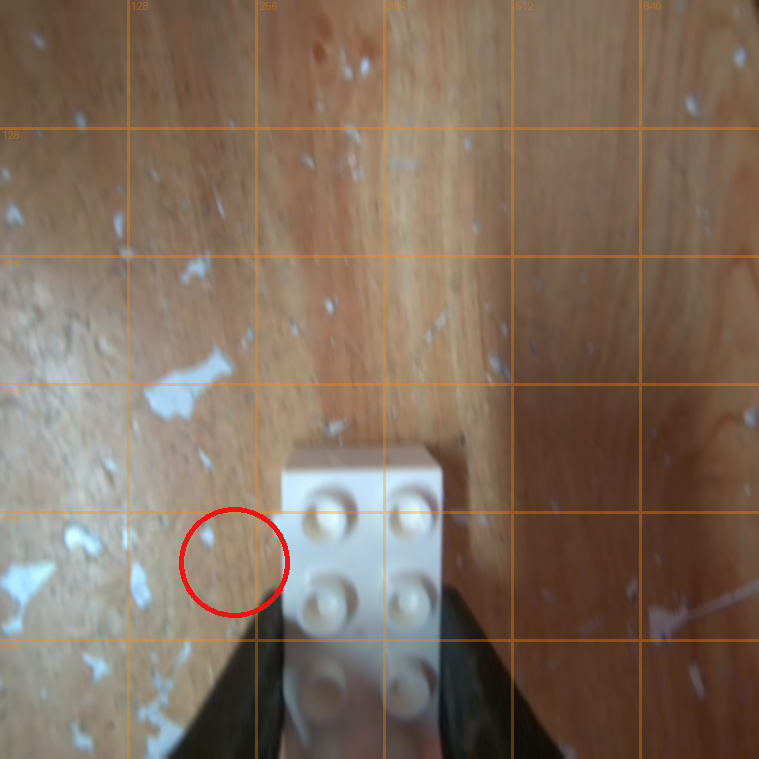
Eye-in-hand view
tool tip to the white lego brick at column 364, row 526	2.5 centimeters.
